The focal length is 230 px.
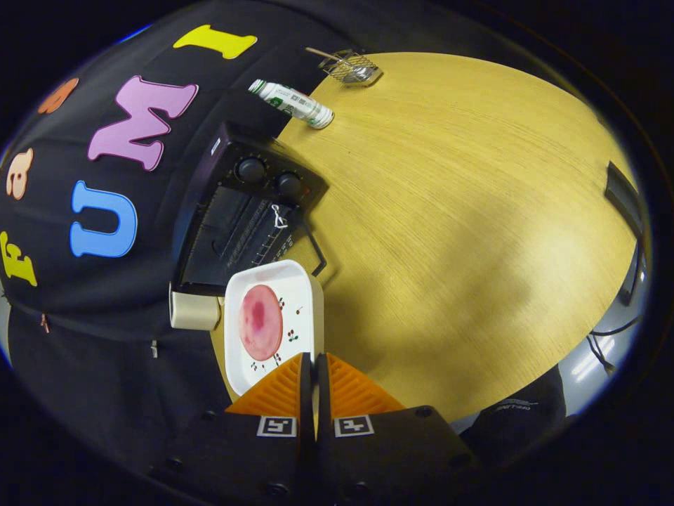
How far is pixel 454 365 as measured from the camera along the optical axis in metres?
0.190

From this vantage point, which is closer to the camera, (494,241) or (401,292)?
(494,241)

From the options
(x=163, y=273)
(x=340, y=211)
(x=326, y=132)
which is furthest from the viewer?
(x=163, y=273)

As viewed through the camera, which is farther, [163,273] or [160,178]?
[163,273]

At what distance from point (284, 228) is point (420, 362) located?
295mm

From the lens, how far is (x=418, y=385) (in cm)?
21.0

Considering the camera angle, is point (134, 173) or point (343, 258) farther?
point (134, 173)

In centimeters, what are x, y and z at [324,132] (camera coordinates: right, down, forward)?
(-2.2, -29.7, 43.1)

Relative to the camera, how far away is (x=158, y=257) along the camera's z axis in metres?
0.690

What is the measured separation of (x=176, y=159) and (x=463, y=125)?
29.87 inches

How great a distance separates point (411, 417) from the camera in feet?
0.203

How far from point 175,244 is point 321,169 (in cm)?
31.8

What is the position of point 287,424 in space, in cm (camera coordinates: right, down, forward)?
(-1.6, 7.1, 5.9)

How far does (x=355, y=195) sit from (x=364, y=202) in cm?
2.5

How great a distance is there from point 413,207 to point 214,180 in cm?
25.7

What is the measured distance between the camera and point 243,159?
0.257 metres

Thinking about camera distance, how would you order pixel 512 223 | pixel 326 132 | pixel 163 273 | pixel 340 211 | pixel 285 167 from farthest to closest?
pixel 163 273
pixel 326 132
pixel 340 211
pixel 285 167
pixel 512 223

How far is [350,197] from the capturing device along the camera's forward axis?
0.345 meters

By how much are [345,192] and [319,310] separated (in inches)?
9.99

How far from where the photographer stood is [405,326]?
0.799 ft

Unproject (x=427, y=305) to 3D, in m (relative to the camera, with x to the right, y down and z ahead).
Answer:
(0.099, 0.064, 0.231)

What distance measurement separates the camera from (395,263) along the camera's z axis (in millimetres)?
271

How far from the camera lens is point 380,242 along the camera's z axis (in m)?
0.292
